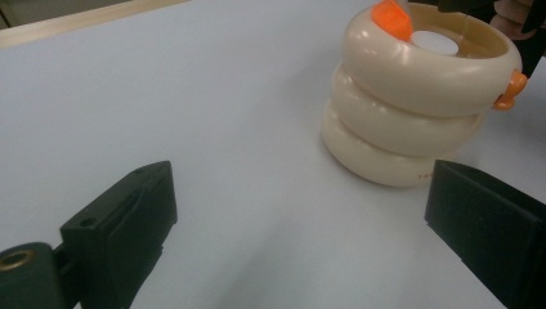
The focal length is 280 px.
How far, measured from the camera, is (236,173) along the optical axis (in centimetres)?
20.6

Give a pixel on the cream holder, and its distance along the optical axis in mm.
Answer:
(420, 175), 188 mm

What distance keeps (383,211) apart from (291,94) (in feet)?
0.467

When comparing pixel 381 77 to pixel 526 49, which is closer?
pixel 381 77

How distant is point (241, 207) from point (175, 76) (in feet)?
0.549

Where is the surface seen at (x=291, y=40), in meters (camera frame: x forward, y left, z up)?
(0.356, -0.024, 0.146)

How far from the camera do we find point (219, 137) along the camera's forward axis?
0.229 m

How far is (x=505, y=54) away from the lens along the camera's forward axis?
0.150 meters

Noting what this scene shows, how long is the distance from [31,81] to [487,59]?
13.85 inches

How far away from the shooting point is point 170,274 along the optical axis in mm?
155

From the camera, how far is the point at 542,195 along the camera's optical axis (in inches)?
8.52

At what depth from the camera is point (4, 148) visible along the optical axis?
0.665 feet

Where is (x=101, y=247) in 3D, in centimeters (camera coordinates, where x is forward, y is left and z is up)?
(5.8, 3.6, -1.9)

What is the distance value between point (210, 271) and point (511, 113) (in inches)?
13.03

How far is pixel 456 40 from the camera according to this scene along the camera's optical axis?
19.9 centimetres

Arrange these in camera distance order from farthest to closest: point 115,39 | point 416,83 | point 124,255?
1. point 115,39
2. point 416,83
3. point 124,255

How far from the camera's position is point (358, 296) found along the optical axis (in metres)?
0.156

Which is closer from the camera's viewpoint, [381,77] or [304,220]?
[381,77]
